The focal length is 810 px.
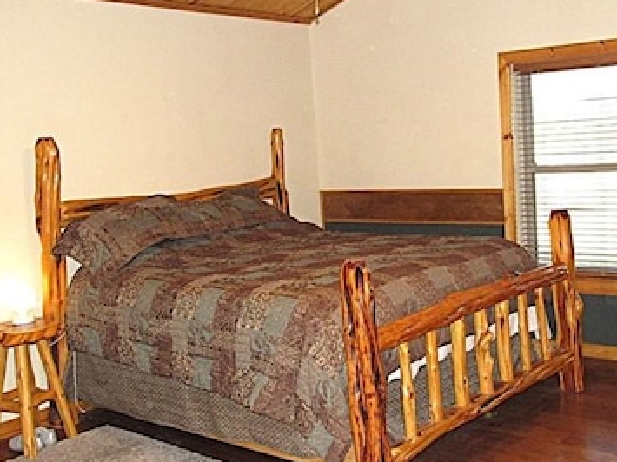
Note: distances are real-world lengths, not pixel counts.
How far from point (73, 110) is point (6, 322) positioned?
1.28 m

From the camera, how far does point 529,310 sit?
14.4 ft

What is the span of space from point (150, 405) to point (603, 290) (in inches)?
115

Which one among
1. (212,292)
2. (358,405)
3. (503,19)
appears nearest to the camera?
(358,405)

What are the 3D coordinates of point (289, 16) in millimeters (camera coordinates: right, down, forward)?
(-145, -1644, 6181)

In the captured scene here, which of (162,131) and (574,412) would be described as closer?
(574,412)

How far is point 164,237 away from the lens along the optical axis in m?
4.73

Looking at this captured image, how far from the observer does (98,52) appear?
196 inches

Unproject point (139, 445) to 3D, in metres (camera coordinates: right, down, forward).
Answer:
(-0.85, 1.09, 4.25)

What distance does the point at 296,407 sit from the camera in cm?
338

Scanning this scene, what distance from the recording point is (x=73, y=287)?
4.58 m

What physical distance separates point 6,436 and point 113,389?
0.65 meters

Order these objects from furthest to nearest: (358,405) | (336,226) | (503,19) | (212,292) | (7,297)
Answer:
(336,226) > (503,19) > (7,297) > (212,292) > (358,405)

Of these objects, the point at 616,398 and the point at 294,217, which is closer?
the point at 616,398

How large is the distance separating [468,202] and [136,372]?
2.67 metres

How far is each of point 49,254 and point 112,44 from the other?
1370 mm

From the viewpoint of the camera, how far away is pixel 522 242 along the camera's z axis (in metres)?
5.62

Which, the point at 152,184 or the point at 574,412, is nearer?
the point at 574,412

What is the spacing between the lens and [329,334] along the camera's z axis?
3317 mm

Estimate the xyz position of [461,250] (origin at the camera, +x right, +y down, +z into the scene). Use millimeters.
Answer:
(815, 106, 4300)

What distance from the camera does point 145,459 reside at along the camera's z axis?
4.06 meters

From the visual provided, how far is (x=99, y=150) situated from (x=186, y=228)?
0.73 m

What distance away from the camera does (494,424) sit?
4.17 m
